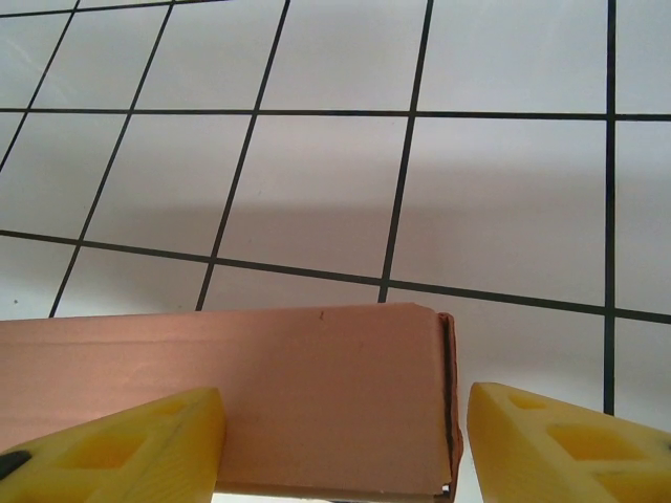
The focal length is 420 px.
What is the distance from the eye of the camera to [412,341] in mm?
91

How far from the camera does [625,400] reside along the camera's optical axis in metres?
0.167

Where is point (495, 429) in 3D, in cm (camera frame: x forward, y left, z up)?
(7.9, -3.1, -3.3)

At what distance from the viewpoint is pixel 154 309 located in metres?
0.236

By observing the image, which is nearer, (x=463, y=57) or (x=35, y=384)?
(x=35, y=384)

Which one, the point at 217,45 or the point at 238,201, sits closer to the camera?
the point at 238,201

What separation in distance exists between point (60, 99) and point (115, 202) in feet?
0.396

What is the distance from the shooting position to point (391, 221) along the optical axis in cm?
21.8

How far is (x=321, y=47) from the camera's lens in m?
0.268

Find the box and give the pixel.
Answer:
(263, 398)

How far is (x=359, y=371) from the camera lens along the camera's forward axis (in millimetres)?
90

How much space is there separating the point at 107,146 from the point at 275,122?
12.6cm

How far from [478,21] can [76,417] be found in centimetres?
27.5

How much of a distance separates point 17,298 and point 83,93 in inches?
6.25

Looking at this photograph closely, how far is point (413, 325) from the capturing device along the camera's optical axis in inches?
3.66

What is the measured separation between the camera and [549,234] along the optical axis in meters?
0.196

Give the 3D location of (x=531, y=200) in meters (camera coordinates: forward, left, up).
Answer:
(0.203, -0.096, 0.027)

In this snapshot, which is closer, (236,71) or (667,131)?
(667,131)
